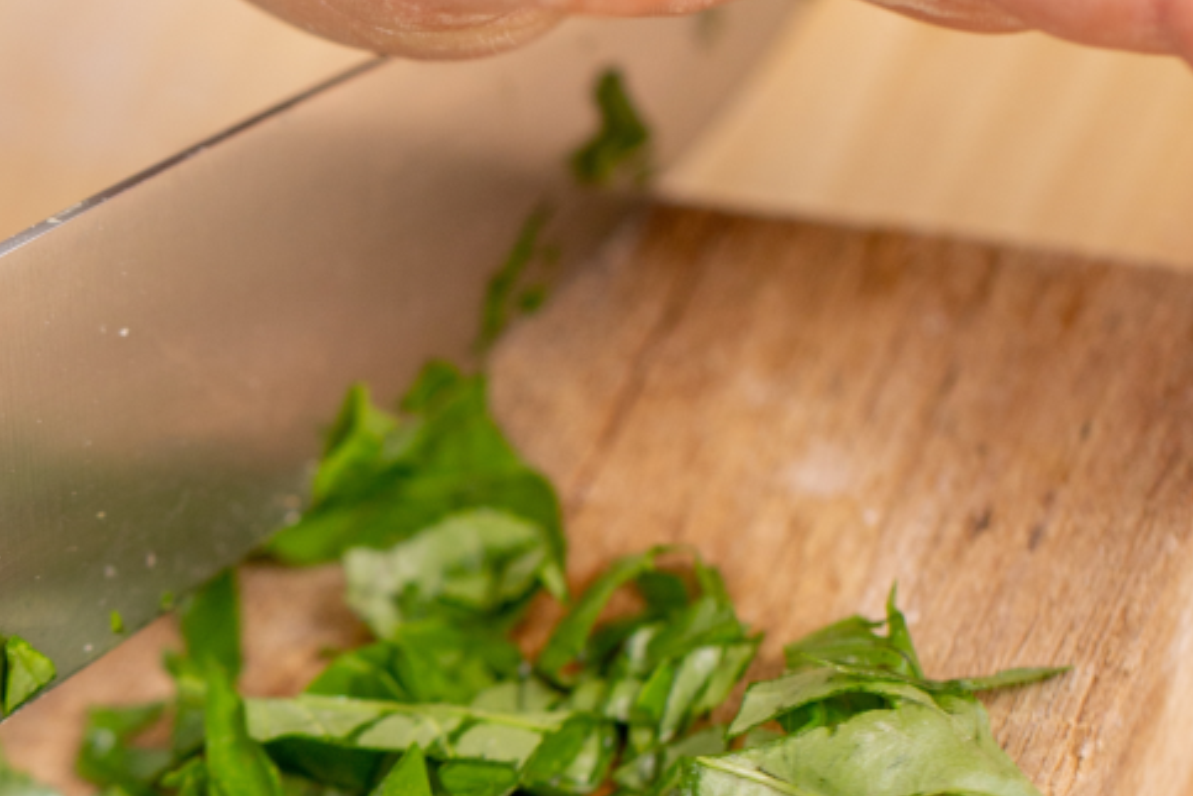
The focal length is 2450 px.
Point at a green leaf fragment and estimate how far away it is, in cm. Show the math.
Location: (863, 782)
Edge pixels: (680, 787), (1026, 777)
Size in pixels = sqrt((1026 - 680)^2 + (787 - 777)^2) = 346 px
True size ≈ 3.8 cm
Depth = focal length * true size / size in pixels = 2450 * 3.8 / 346 = 26.9 cm
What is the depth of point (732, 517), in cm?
33.0
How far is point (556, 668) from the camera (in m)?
0.314
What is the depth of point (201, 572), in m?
0.325
